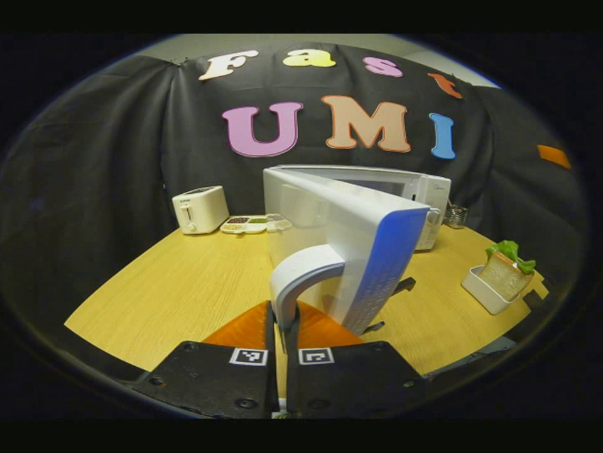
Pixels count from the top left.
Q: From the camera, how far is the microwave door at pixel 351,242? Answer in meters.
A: 0.099
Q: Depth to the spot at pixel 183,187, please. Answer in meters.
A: 0.705
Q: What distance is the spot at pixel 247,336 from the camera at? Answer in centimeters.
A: 8.6
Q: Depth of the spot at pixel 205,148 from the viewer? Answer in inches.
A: 25.5
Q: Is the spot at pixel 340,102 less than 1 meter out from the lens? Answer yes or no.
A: Yes.
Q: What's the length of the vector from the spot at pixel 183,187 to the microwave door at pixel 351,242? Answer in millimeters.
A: 815
